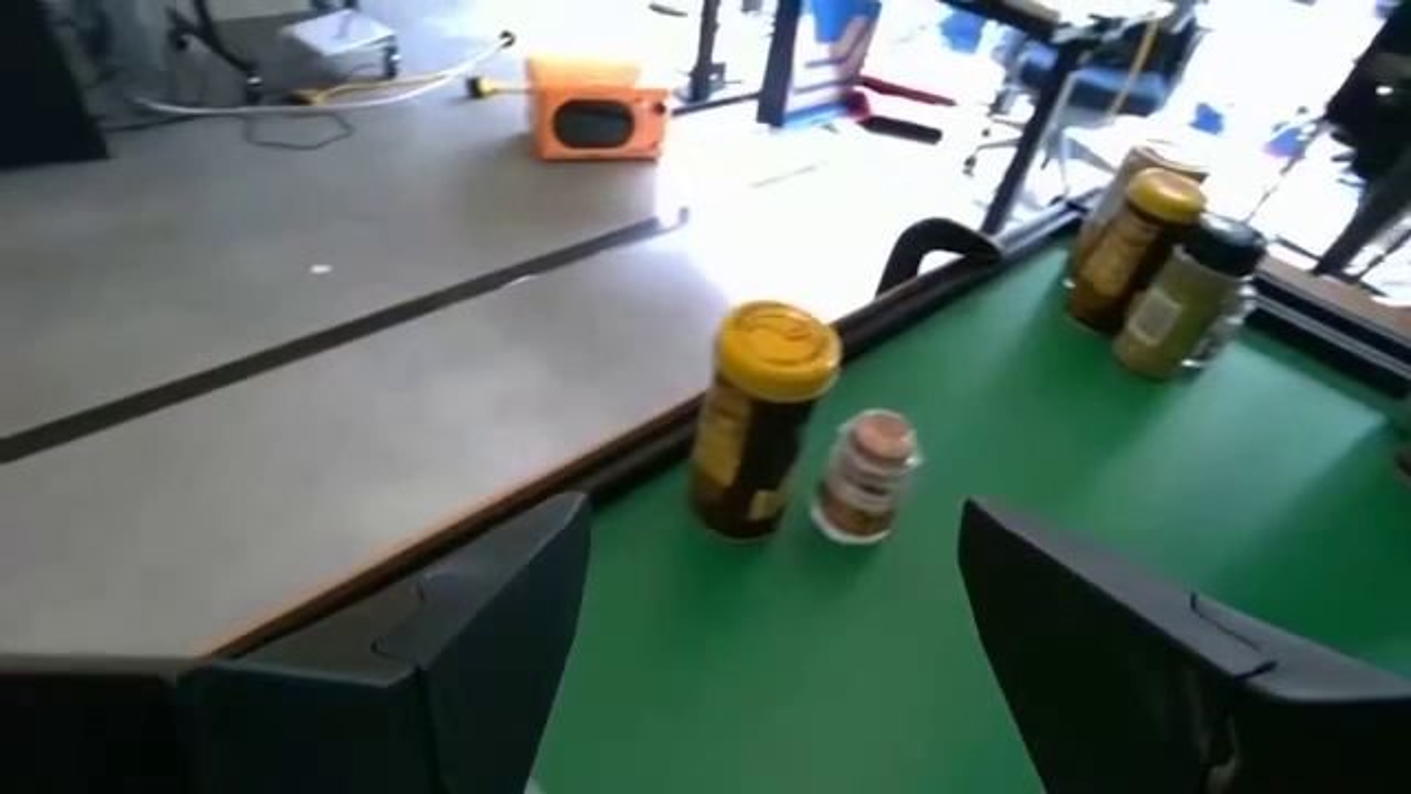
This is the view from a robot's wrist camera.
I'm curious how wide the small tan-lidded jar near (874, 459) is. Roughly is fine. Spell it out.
thirty-six millimetres

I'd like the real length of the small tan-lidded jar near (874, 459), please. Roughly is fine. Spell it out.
sixty-six millimetres

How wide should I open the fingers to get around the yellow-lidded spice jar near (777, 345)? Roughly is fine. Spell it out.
forty-two millimetres

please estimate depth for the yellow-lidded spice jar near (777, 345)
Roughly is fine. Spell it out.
two hundred seventy-five millimetres

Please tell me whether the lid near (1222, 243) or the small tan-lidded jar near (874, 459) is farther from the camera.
the lid

